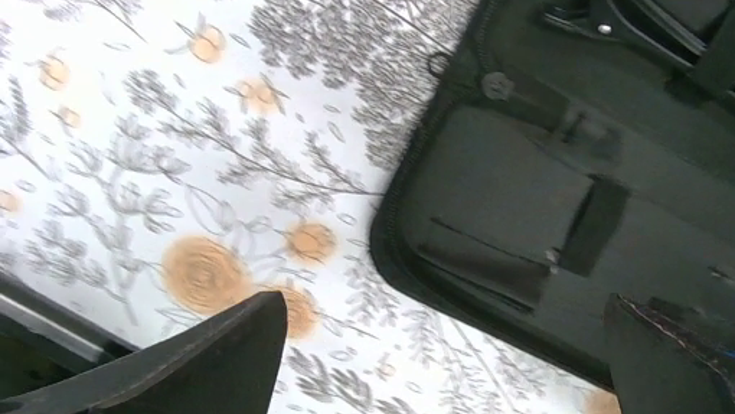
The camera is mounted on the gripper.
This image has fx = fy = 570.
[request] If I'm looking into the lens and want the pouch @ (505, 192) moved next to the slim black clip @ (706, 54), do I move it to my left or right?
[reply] Left.
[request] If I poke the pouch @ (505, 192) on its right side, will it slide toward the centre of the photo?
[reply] Yes.
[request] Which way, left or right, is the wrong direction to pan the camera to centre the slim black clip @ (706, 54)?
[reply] Left.
